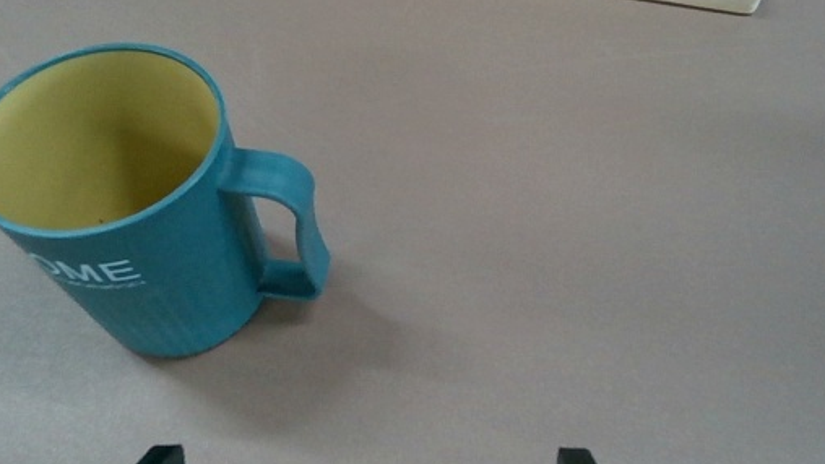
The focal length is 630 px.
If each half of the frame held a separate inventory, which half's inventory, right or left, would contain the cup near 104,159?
Left.

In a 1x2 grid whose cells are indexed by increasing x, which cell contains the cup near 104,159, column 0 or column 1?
Column 0.

